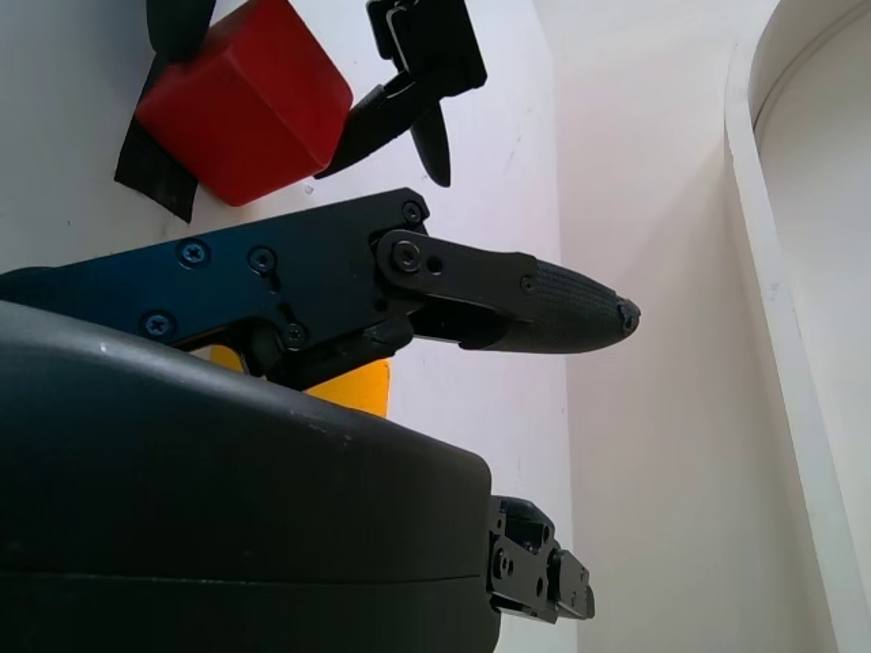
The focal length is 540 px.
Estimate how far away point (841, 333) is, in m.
0.523
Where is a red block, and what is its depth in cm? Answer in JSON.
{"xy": [252, 114], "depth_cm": 16.7}
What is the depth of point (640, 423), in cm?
54.6
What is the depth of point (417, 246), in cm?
9.3
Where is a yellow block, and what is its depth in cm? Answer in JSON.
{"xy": [364, 388], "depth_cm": 18.0}
